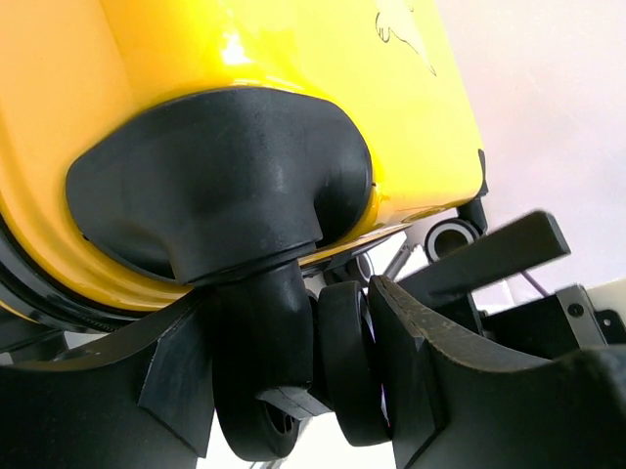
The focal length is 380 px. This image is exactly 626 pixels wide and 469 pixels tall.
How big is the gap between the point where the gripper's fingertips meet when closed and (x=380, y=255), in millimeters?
533

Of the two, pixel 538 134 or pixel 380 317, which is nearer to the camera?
pixel 380 317

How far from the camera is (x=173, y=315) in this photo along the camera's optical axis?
3.89 inches

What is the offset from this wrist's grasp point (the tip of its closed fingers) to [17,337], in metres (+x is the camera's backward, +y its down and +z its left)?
(-0.033, 0.031, 0.137)

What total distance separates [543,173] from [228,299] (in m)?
0.69

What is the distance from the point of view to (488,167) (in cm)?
67.0

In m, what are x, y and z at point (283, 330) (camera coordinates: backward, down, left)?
(-0.100, 0.024, 0.007)

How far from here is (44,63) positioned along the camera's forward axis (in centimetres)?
9.5

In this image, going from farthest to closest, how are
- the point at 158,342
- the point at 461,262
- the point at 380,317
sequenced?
the point at 461,262
the point at 380,317
the point at 158,342

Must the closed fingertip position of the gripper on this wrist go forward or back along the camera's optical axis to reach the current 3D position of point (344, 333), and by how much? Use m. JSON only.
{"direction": "back", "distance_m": 0.042}

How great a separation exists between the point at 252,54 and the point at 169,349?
74 millimetres

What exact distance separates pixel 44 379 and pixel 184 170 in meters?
0.05

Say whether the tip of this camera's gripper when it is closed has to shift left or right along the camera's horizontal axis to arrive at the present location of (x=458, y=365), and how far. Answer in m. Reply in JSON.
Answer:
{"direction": "right", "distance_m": 0.029}

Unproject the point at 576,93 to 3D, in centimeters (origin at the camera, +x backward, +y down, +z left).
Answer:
(-57.3, -23.0, -41.6)

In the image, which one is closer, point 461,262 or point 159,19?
point 159,19

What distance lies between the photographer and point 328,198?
0.12 m

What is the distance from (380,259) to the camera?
26.12 inches

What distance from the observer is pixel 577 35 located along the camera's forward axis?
1.803ft

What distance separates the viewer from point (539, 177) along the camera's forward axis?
0.64 metres

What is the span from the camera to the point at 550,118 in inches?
23.66

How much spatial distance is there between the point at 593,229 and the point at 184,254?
734mm

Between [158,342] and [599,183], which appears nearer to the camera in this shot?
[158,342]

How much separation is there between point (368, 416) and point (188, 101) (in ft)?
0.31

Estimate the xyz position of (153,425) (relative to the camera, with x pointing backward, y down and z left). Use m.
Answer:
(-0.075, 0.037, 0.031)

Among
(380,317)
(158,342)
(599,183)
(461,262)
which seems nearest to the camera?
(158,342)

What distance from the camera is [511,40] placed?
1.933ft

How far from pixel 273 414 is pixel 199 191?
7.0 centimetres
